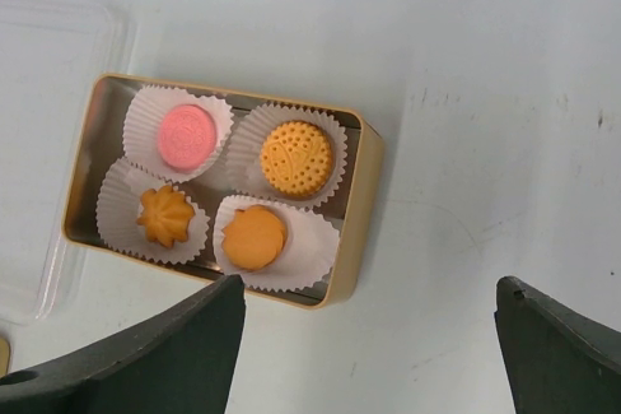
- Which way in the image, up or down, should the robot move the pink cookie located at x=186, y=134 to put it at the gold box located at x=348, y=210?
- down
- To withdraw sideways from the gold box located at x=348, y=210, should the gripper move to the left or to the right?
- right
- In relation to the round orange cookie located at x=297, y=150, is the pink cookie located at x=186, y=134 right or left in the image?
- left
